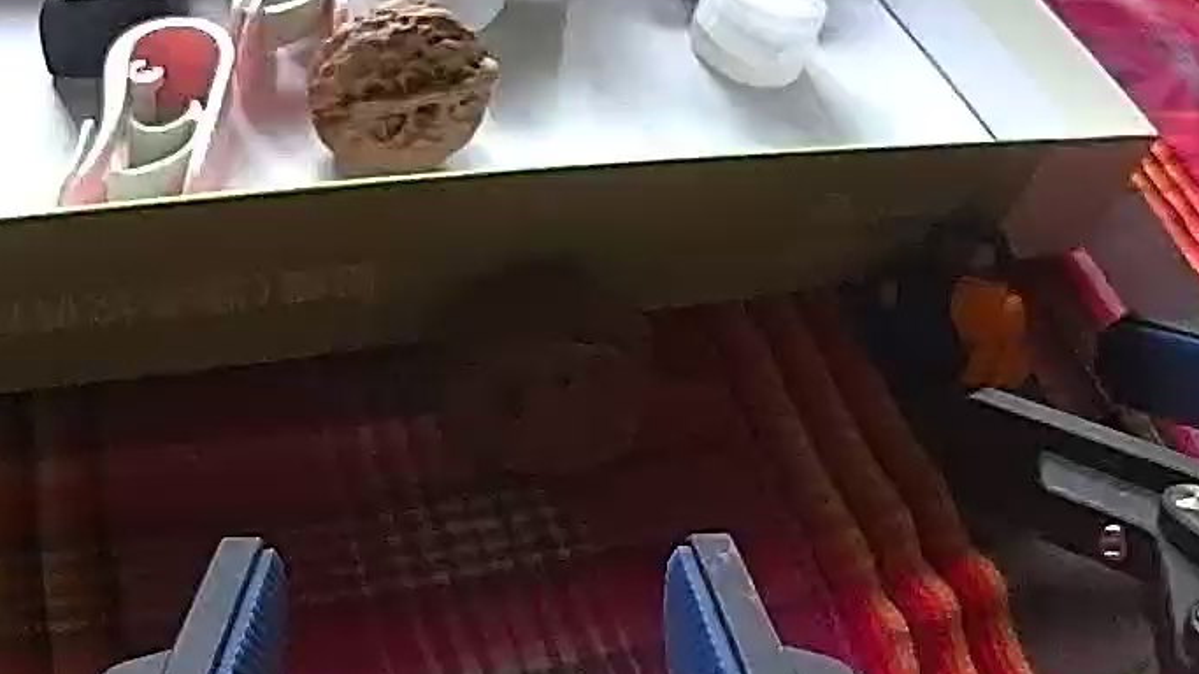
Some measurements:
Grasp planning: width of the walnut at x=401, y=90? 0.031 meters.
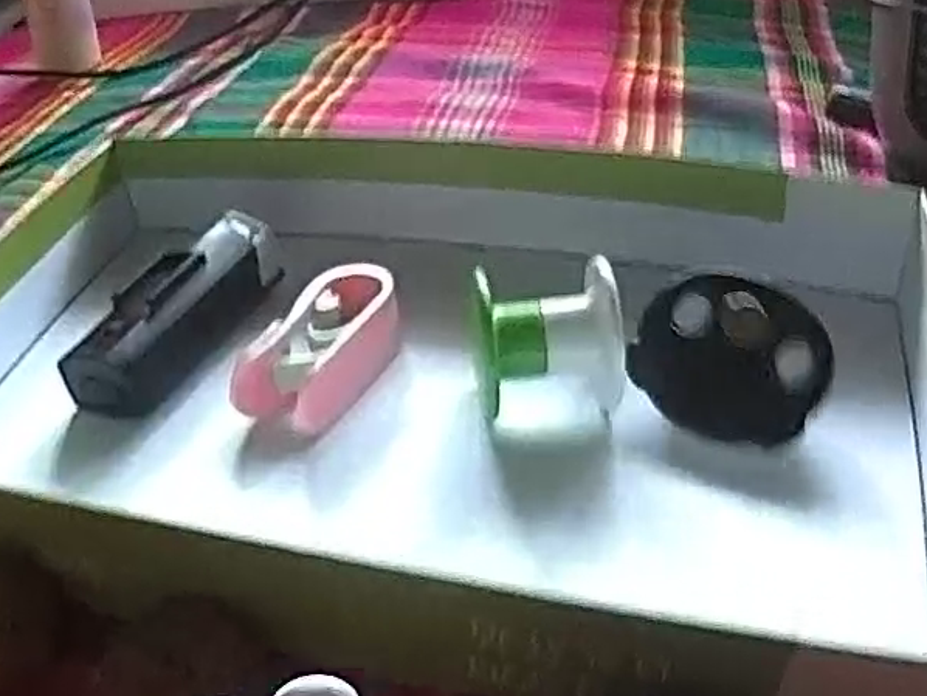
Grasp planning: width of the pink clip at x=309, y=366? 0.026 meters.
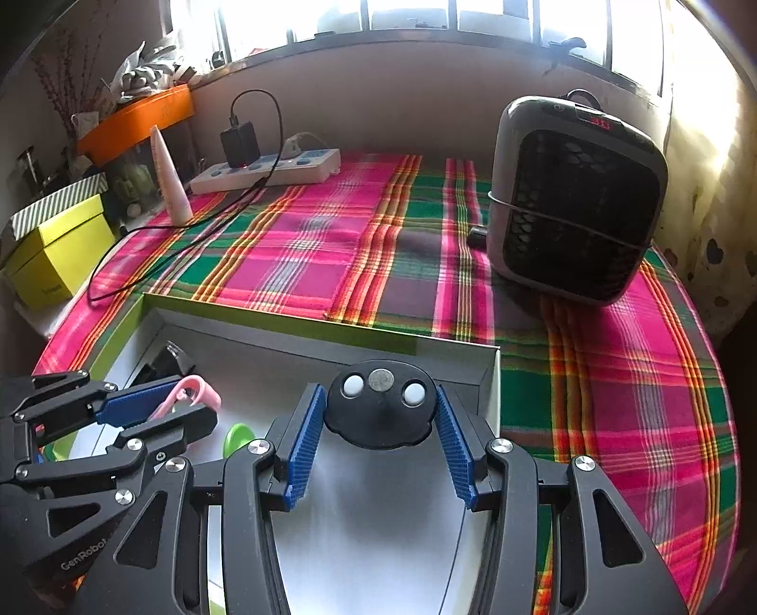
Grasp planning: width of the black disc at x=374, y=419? 0.044 meters.
